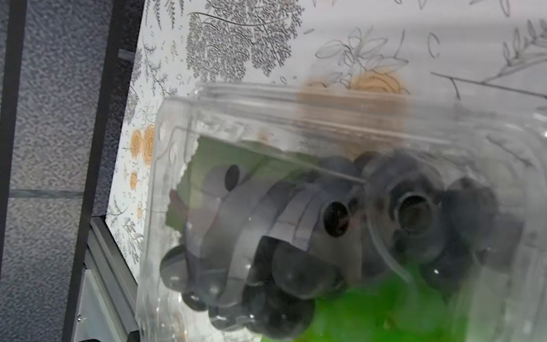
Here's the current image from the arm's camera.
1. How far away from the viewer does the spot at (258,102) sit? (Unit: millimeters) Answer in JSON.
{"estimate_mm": 245}
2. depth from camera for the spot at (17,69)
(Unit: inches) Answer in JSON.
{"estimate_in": 18}
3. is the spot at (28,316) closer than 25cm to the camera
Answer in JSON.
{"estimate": false}
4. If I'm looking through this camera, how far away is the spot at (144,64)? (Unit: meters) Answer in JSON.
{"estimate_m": 0.42}
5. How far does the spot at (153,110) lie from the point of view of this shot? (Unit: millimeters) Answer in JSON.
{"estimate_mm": 389}
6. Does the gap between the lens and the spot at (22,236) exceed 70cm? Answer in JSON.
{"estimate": false}
